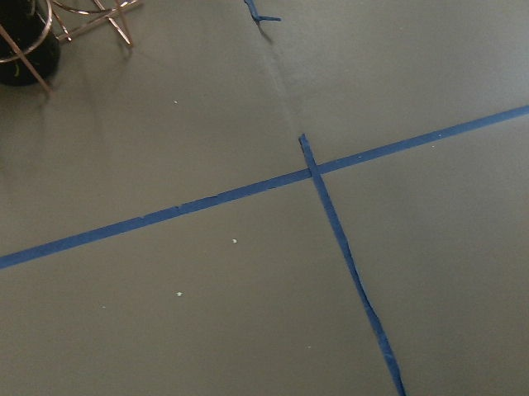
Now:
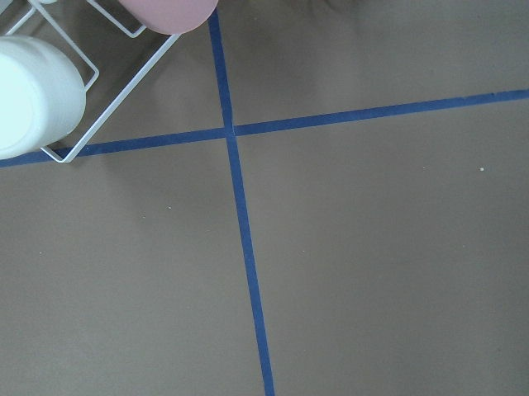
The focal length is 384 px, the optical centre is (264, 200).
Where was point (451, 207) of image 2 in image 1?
[147, 349]
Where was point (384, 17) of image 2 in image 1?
[34, 151]
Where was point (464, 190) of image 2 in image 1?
[160, 325]
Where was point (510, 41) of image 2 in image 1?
[186, 152]
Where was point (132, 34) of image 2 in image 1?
out of view
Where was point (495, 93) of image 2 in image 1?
[179, 206]
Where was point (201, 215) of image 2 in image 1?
out of view
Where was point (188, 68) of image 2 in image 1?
out of view
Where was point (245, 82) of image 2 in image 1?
out of view
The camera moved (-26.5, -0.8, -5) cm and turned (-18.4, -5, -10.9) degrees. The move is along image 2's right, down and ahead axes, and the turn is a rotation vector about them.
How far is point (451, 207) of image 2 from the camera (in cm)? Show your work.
Match in image 1: (147, 349)
Lens distortion: small
Corrected for the turn = (147, 349) rotated by (18.4, 5, 10.9) degrees = (176, 198)
Shift in x = 176 − 451 = -275 px
Pixels from centre = 176 − 264 = -88 px
Depth = (focal length × move right − pixels from centre × move ahead) / shift = (384 × (-26.5) − (-88) × (-5)) / (-275) = (-10176 − 440) / (-275) = -10616 / (-275) = 38.6 cm
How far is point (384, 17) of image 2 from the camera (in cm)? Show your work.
Match in image 1: (34, 151)
Lens distortion: small
Corrected for the turn = (34, 151) rotated by (18.4, 5, 10.9) degrees = (80, -23)
Shift in x = 80 − 384 = -304 px
Pixels from centre = 80 − 264 = -184 px
Depth = (focal length × move right − pixels from centre × move ahead) / shift = (384 × (-26.5) − (-184) × (-5)) / (-304) = (-10176 − 920) / (-304) = -11096 / (-304) = 36.5 cm
